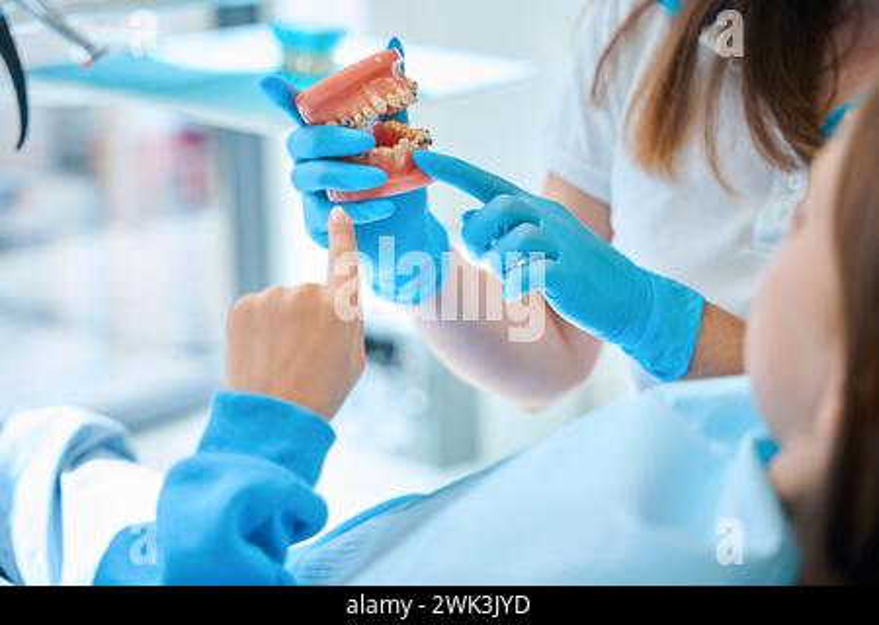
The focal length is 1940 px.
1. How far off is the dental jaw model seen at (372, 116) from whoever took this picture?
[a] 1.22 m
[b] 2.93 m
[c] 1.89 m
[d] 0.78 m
[a]
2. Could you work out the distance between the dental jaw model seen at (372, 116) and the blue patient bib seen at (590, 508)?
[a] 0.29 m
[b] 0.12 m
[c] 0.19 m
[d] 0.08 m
[a]
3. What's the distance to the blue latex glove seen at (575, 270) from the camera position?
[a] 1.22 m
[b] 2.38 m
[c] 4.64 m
[a]
